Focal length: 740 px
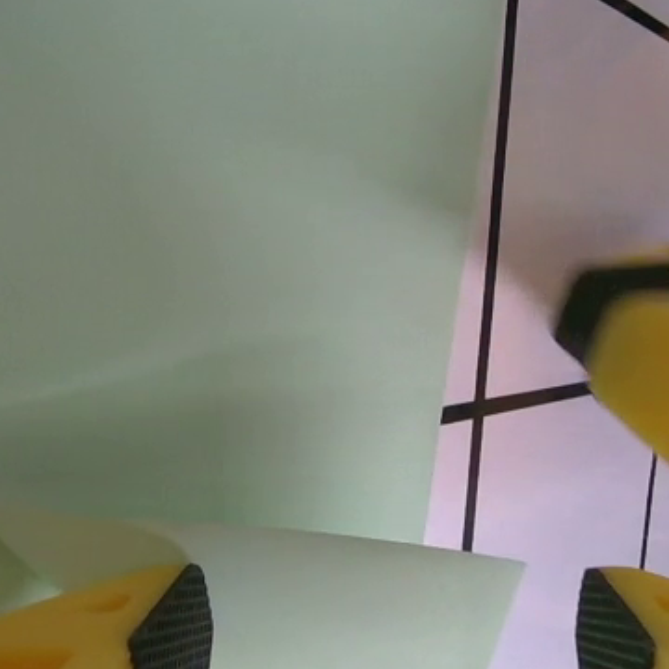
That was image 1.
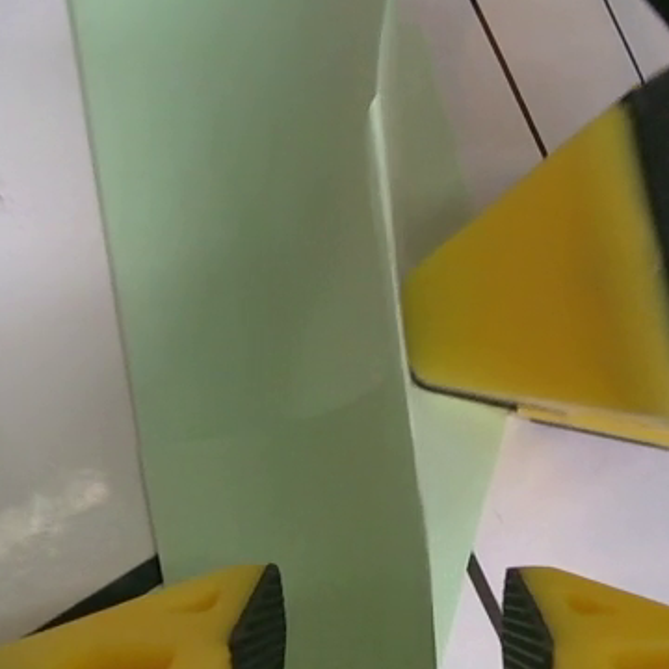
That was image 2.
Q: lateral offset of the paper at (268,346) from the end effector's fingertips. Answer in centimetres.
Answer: Left: 2.1 centimetres.
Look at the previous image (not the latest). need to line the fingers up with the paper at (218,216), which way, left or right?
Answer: Left.
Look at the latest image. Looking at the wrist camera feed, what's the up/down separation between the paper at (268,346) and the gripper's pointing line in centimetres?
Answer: Up: 1.3 centimetres.
